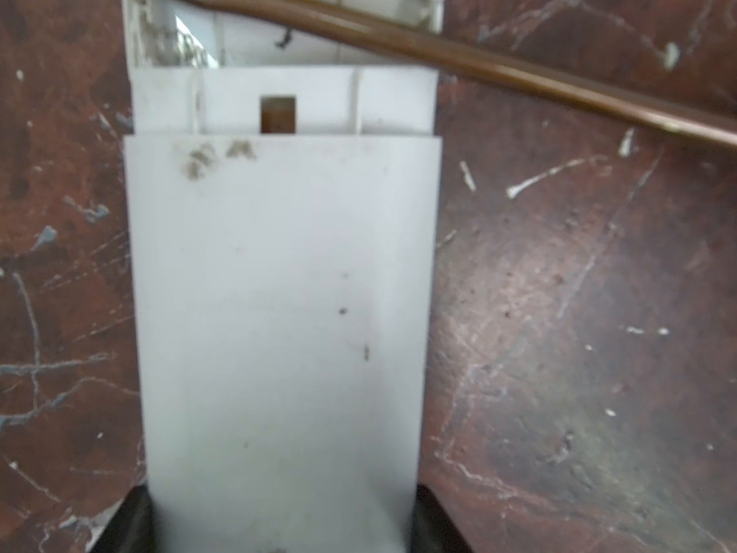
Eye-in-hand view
Prompt: Find the depth of the surface at (670, 546).
Response: I'd say 11.8 cm.

Prompt: How much distance separates the camera from the surface at (129, 306)?
Response: It's roughly 9.1 cm from the lens.

Prompt: Depth reading at the surface at (280, 515)?
Response: Somewhere near 8.2 cm.

Prompt: Measure the surface at (417, 524) to the surface at (129, 306), straight line.
Response: Close to 7.3 cm.

Prompt: Figure out whether the surface at (572, 331) or the surface at (60, 17) is nearer the camera.
Response: The surface at (60, 17) is closer.

Prompt: depth from camera for the surface at (417, 524)
Response: Its depth is about 8.9 cm.

Prompt: please estimate depth for the surface at (59, 283)
Response: Looks like 8.9 cm.

Prompt: From the surface at (670, 546), how far is the surface at (280, 515)?
Response: approx 9.3 cm

